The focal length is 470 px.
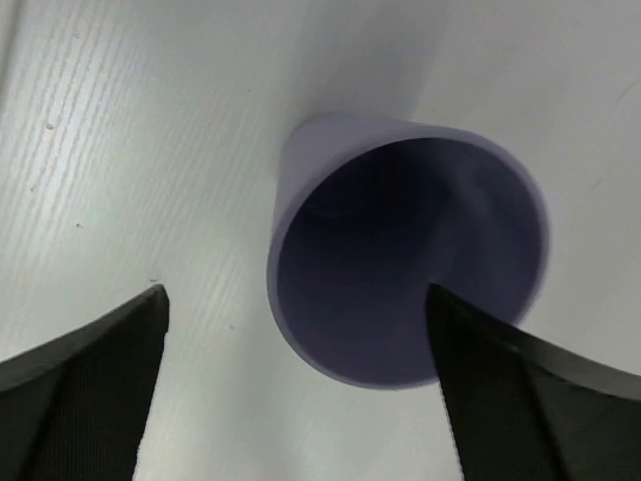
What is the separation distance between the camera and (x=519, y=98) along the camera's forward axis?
25.5 cm

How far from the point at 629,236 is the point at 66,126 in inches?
13.34

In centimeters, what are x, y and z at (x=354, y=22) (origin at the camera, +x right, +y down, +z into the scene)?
(1.7, -10.7, 22.6)

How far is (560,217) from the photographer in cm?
29.0

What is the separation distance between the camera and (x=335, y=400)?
321mm

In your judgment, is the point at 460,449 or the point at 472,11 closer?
the point at 460,449

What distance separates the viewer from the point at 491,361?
0.098m

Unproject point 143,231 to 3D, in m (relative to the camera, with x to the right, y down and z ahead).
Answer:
(-0.098, -0.005, 0.252)

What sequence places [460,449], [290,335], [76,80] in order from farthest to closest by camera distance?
[76,80]
[290,335]
[460,449]

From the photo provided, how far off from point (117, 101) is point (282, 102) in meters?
0.082

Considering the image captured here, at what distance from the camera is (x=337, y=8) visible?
222mm

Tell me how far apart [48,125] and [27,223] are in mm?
55

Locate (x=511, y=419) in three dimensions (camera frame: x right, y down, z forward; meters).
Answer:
(0.036, 0.034, 0.089)

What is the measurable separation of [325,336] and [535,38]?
0.195m

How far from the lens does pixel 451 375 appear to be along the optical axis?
0.124 metres

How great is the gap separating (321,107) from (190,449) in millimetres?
244

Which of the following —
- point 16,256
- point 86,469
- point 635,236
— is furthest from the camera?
point 635,236

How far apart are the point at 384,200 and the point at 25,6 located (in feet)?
0.640

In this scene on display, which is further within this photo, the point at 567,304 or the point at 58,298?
the point at 567,304

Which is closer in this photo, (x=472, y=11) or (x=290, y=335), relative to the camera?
(x=290, y=335)

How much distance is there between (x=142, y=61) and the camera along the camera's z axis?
217 mm

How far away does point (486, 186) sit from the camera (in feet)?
0.512

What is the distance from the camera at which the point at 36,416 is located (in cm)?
7.3
